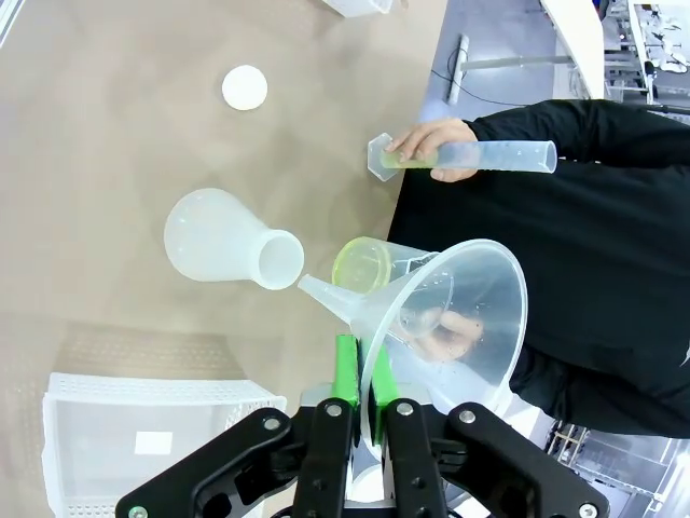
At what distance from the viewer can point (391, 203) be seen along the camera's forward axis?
61.9cm

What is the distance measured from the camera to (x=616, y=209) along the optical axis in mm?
444

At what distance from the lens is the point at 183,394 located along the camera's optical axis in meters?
0.386

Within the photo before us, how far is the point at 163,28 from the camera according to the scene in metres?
0.340

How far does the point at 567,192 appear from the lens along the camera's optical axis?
1.614 ft

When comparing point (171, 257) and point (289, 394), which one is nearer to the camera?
point (171, 257)

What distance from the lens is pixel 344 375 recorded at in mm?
125

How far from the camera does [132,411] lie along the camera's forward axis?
1.293ft

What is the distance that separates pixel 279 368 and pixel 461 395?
1.279 ft

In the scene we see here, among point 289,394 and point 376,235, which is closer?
point 289,394

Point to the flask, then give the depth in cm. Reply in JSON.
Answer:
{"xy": [228, 241], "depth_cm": 32.4}

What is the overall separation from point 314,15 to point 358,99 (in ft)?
0.460

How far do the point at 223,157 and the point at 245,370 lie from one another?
27.3 cm

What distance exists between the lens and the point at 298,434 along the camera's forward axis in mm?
102

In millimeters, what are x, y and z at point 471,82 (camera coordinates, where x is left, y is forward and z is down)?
(-729, 2034, -1063)

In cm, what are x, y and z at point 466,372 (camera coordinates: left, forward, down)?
(-5.9, 18.3, 5.3)

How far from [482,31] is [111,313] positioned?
256.1 centimetres

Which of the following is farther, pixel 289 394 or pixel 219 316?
pixel 289 394

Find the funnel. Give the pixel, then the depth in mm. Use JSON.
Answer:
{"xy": [453, 325], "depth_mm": 188}
